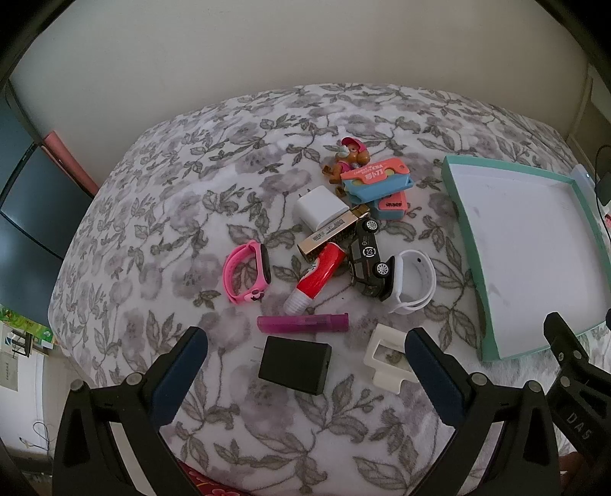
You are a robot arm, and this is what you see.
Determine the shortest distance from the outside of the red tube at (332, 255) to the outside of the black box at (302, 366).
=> ~2.5 cm
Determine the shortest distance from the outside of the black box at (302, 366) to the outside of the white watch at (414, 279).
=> ~5.6 cm
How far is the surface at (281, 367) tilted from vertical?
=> ~85°
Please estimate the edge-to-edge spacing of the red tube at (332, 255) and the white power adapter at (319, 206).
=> ~2.1 cm
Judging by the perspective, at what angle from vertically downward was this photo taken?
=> ~31°
